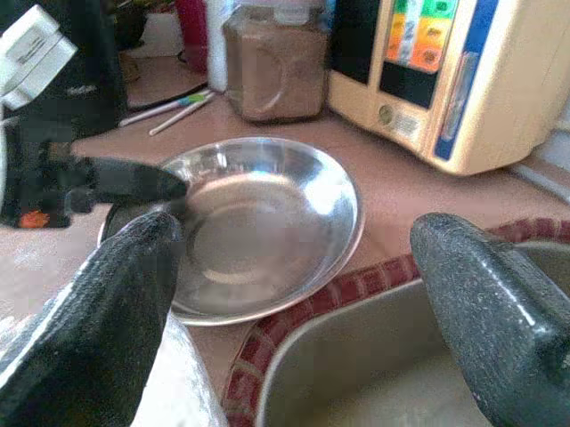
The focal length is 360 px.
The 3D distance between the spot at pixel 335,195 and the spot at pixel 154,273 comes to 7.6 inches.
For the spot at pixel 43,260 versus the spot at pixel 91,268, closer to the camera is the spot at pixel 91,268.
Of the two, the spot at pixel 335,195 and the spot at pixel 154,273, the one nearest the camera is the spot at pixel 154,273.
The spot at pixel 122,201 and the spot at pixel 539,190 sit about 14.3 inches from each other.
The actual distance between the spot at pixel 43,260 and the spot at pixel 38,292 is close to 1.3 inches.
